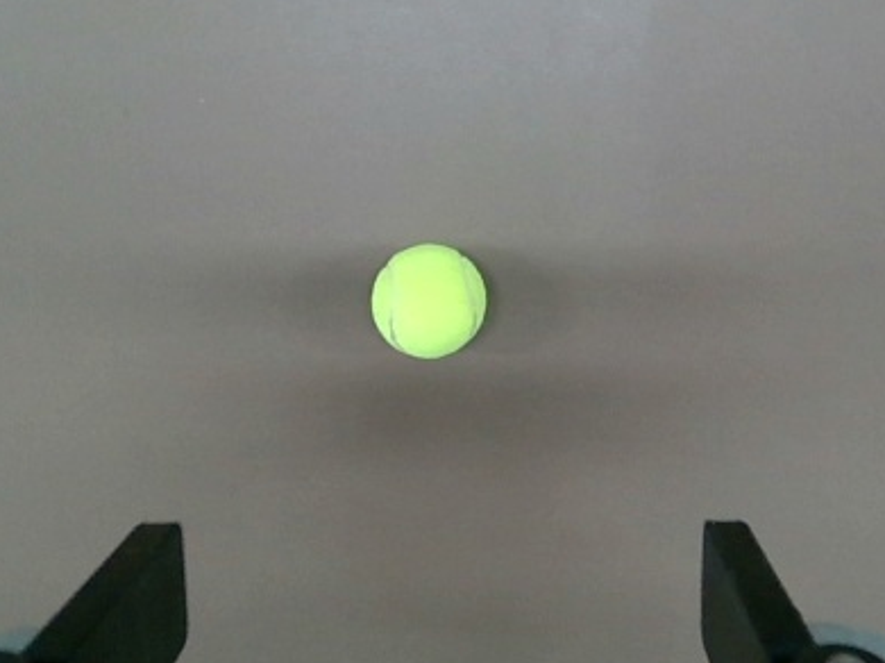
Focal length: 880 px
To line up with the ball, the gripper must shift left.
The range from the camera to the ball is 0.48 meters.
